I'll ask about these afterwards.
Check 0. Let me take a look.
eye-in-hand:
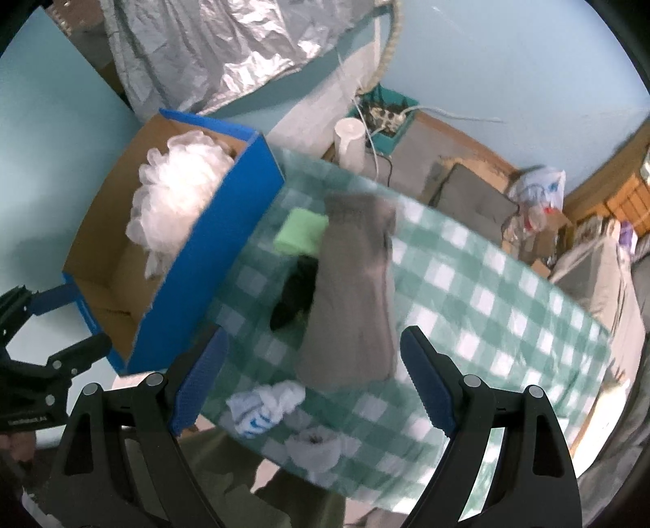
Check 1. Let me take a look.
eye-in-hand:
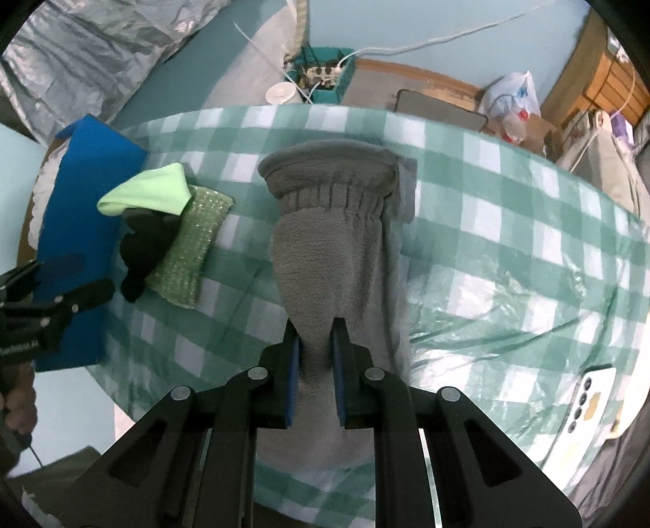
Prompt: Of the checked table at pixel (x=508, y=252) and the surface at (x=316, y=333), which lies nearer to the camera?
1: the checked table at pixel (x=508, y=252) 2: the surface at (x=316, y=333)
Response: 2

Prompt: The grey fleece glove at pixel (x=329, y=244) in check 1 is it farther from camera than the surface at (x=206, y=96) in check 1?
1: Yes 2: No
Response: 2

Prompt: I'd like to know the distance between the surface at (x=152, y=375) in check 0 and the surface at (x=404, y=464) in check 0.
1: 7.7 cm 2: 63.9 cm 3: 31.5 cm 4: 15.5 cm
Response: 3

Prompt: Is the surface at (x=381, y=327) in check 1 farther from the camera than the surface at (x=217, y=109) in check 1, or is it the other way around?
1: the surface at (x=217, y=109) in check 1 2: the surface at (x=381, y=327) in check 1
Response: 1

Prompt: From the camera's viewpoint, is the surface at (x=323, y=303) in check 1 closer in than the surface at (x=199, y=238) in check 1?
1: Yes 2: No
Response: 1

